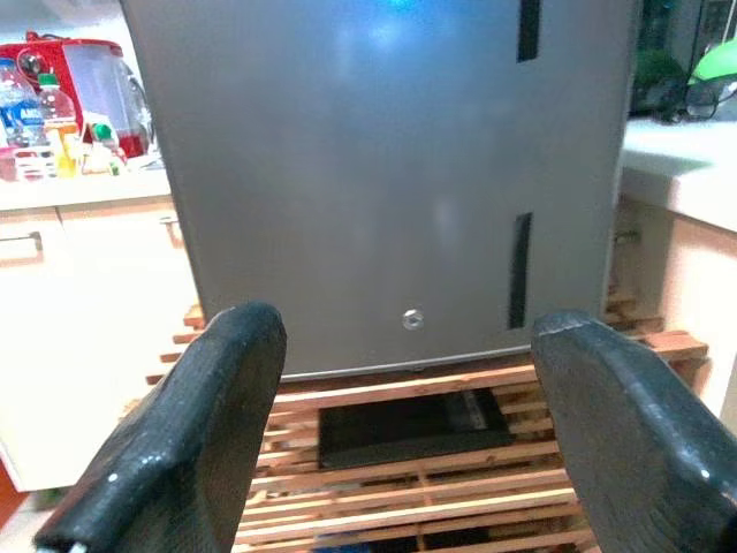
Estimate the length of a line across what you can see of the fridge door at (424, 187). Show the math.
Physical size ~ 39.4 cm
Opposite edges: (172, 187), (617, 187)
Apparent size = 617 - 172 = 445 px
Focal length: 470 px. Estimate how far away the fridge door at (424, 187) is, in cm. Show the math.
Distance from the camera = focal length * physical size / apparent size = 470 * 39.4 / 445 = 41.6 cm
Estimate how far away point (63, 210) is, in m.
0.864
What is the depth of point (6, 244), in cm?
87.3
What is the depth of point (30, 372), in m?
0.973
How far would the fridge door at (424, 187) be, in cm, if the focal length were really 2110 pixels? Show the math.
Distance from the camera = focal length * physical size / apparent size = 2110 * 39.4 / 445 = 186.8 cm
